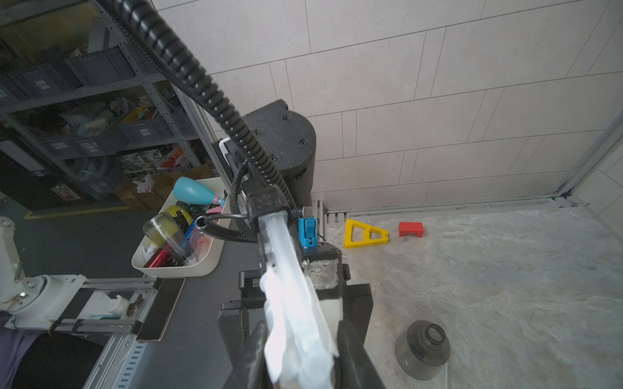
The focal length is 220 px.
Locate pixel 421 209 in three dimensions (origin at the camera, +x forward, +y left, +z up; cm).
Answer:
(70.6, -38.9, -1.0)

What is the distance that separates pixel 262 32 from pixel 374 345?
676 millimetres

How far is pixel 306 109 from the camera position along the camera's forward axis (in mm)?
566

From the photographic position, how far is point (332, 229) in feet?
2.306

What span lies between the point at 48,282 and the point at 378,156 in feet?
3.444

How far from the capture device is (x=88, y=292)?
707mm

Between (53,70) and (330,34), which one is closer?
(330,34)

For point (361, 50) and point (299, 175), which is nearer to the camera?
point (299, 175)

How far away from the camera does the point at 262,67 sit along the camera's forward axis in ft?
1.661

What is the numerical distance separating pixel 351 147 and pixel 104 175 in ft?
9.173

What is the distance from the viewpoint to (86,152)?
2047 mm

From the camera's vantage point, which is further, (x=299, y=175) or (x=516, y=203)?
(x=516, y=203)

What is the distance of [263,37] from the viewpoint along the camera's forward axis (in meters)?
0.465

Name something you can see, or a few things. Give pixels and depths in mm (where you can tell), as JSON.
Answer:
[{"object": "smoky grey translucent bottle", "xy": [422, 350], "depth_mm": 369}, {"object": "white plastic trigger spray nozzle", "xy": [296, 330]}]

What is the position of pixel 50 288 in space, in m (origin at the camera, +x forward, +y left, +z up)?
(0.652, 0.755, -0.227)

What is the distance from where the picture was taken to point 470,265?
1.804 feet

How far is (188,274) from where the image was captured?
65.8cm

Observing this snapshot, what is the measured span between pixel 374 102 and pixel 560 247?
567 mm
